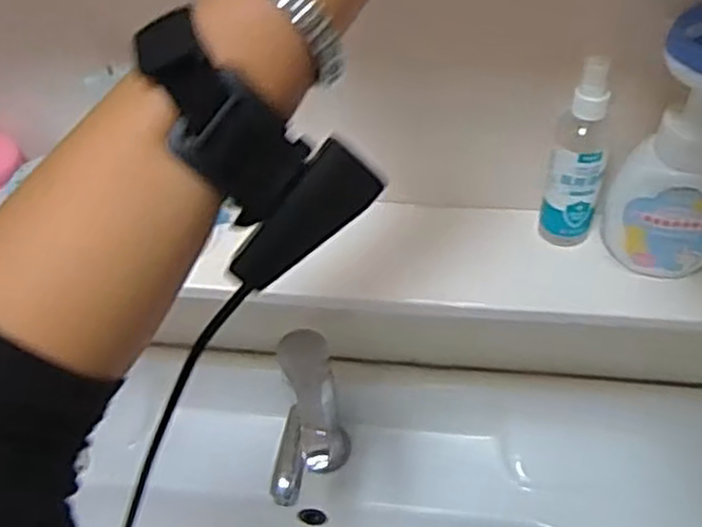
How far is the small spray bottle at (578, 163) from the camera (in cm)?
51.3
